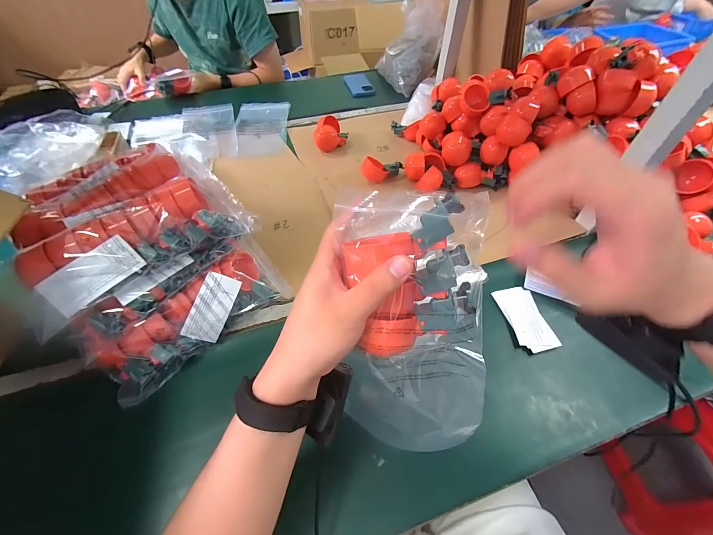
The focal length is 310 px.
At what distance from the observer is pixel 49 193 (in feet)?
1.598

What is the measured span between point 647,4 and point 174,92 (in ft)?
6.659

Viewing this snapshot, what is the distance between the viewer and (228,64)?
117.1cm

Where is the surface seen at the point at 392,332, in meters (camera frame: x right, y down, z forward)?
(0.028, 0.051, 0.242)

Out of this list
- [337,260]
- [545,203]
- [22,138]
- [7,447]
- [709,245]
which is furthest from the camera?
[22,138]

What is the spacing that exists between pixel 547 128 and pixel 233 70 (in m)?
1.133

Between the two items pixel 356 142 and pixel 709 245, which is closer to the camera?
pixel 709 245

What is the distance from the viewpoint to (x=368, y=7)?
142.7 cm

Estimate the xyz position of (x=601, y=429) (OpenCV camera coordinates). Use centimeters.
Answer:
(33.0, 21.8, 41.4)

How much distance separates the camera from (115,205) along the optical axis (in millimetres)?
425

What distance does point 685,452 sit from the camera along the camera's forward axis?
0.968 meters

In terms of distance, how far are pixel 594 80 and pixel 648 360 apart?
610 mm

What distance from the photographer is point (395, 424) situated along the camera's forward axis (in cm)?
32.9

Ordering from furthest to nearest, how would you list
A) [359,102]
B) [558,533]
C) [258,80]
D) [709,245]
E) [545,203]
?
1. [258,80]
2. [359,102]
3. [709,245]
4. [558,533]
5. [545,203]

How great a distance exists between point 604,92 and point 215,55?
1.240m

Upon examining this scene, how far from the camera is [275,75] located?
3.810ft

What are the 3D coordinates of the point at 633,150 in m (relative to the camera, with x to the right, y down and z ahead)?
(0.449, -0.190, 0.499)

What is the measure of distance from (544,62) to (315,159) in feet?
2.009

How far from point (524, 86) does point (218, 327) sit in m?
0.828

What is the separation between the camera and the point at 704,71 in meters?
0.400

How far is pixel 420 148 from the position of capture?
811mm

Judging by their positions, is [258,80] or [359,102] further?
[258,80]

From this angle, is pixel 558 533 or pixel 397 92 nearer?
pixel 558 533
